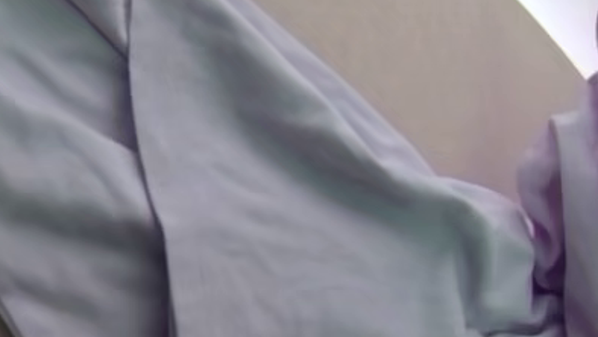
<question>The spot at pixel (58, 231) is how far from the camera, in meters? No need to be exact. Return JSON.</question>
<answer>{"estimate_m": 0.16}</answer>
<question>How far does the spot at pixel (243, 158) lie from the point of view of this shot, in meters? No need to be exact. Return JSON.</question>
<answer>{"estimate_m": 0.20}</answer>
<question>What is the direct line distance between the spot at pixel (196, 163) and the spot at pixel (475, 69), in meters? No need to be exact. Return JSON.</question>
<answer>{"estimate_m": 0.29}</answer>
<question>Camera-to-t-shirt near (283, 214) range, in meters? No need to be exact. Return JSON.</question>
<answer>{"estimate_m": 0.21}</answer>
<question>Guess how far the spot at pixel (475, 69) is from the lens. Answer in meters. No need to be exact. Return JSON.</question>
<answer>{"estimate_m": 0.40}</answer>
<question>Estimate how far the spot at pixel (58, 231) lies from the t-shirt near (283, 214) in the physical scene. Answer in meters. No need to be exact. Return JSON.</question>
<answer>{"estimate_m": 0.09}</answer>
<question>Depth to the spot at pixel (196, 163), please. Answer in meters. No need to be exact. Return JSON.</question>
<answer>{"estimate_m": 0.19}</answer>
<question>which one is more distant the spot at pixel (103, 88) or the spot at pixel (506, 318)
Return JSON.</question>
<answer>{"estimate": "spot at pixel (506, 318)"}</answer>
